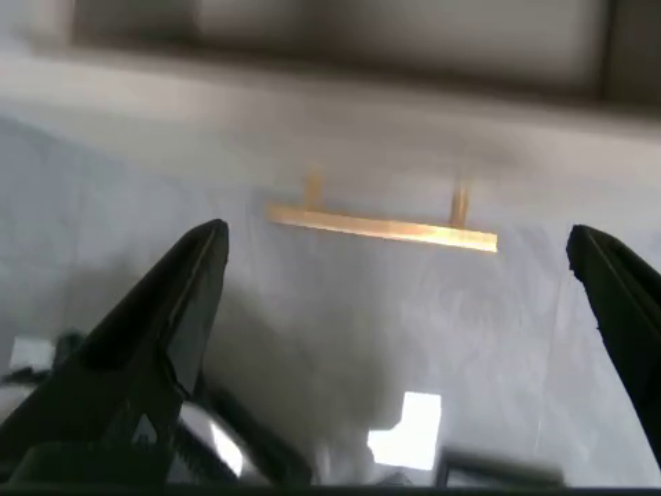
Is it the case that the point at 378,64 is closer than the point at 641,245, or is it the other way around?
the point at 378,64

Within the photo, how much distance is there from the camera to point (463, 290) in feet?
2.226

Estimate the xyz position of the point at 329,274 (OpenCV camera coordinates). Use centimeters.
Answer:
(0.0, 4.1, 70.3)

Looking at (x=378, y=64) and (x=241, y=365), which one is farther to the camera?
(x=241, y=365)

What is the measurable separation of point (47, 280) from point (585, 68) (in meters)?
0.805

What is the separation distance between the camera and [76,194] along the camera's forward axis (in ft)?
2.485

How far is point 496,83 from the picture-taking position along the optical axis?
33.9 cm

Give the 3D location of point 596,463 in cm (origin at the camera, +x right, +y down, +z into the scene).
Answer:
(39.9, 32.4, 64.1)

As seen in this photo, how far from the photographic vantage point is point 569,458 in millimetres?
644

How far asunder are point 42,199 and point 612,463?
38.61 inches

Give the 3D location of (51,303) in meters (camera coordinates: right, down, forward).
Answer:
(-0.445, 0.089, 0.760)

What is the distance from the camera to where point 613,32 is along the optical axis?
310 mm

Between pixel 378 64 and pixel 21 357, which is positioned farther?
pixel 21 357

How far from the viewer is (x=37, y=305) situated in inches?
30.01

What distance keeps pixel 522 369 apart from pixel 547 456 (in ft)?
0.437

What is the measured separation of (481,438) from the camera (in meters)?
0.663

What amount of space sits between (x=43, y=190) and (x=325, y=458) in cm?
62.7

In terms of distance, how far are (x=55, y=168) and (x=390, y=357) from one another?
2.015ft

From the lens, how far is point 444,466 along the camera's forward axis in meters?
0.681

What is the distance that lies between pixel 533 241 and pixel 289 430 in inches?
19.29

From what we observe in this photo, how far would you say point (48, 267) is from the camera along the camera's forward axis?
0.764 metres
